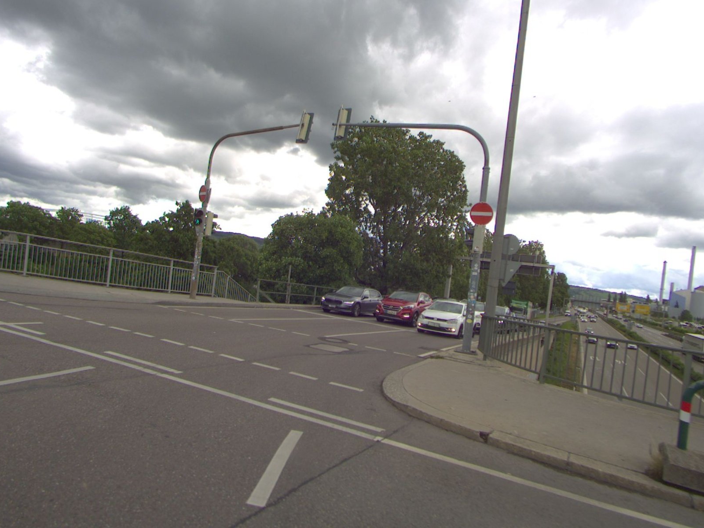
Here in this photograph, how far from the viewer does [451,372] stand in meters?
8.35

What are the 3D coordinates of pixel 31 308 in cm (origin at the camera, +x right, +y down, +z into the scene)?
(-719, 96, 945)

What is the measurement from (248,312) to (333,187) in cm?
3116

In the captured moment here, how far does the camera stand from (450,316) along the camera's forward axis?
16.6 meters

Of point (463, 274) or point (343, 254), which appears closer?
point (343, 254)

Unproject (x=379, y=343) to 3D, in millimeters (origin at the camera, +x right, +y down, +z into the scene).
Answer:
(735, 2054, 11556)

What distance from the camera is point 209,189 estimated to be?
52.2 ft

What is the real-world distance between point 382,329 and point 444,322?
2.36 metres

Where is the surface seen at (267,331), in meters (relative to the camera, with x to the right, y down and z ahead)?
(-2.17, 1.66, 11.02)

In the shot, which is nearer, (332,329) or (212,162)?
(332,329)

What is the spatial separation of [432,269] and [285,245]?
56.7 ft

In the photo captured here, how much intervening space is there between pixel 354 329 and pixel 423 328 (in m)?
3.20

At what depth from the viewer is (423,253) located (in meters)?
48.4

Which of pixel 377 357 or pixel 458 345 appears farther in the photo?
pixel 458 345

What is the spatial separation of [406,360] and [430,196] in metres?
35.8

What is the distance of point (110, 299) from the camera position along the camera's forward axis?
1269 centimetres

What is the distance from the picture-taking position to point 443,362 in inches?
365

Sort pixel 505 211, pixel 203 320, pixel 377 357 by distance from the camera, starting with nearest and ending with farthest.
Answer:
pixel 377 357 → pixel 203 320 → pixel 505 211

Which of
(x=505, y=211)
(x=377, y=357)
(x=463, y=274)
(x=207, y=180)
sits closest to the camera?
(x=377, y=357)

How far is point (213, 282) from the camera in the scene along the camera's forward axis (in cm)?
2331

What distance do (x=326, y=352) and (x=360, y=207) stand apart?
119ft

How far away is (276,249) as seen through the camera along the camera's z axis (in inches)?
1324

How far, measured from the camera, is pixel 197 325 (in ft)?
33.8
